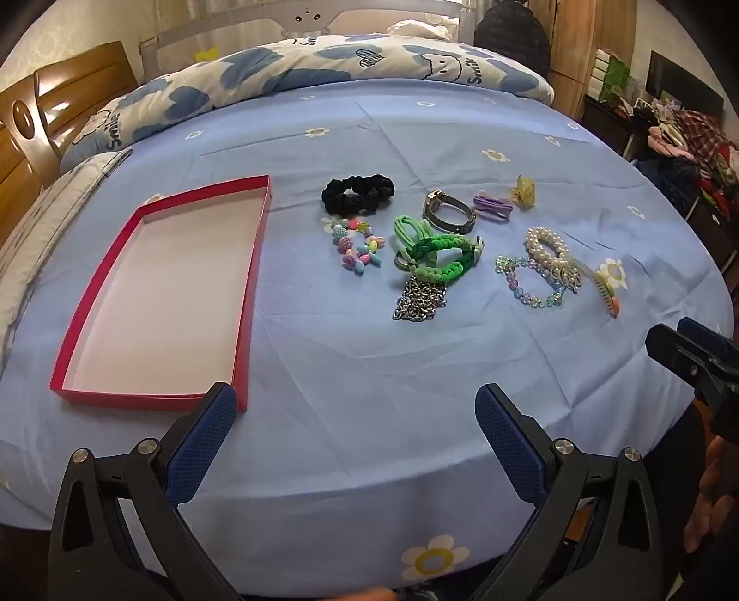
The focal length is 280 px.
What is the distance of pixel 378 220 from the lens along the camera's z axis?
0.971 feet

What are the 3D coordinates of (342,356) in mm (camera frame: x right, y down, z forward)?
(-10, 36, 196)

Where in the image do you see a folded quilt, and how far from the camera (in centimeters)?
(324,70), 65.9 centimeters

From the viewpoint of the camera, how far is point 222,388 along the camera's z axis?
96 mm

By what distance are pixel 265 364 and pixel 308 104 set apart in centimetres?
68.5

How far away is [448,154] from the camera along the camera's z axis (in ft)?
1.319

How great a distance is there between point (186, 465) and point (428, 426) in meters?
0.140

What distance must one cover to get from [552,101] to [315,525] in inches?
64.10

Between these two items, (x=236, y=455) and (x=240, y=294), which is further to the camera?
(x=240, y=294)

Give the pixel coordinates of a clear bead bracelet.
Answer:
[531, 282]

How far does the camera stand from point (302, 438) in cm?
15.9

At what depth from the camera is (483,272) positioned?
245 mm

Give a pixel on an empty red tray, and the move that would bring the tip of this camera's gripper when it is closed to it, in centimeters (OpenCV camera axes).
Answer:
(247, 296), offset (-8.3, -4.1, 7.7)

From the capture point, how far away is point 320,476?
14.4 centimetres

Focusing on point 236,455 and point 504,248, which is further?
point 504,248

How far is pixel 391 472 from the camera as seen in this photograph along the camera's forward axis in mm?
145

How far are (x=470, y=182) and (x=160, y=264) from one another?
408 millimetres

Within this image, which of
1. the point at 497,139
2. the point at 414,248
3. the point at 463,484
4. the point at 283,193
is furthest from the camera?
the point at 497,139

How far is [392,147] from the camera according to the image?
1.352ft

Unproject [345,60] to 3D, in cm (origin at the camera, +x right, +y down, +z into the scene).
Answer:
(-3.5, -76.7, 65.5)

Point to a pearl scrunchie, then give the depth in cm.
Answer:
(550,252), 26.2 cm

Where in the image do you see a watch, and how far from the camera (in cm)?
[448, 211], 30.9 cm

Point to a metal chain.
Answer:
(420, 298)
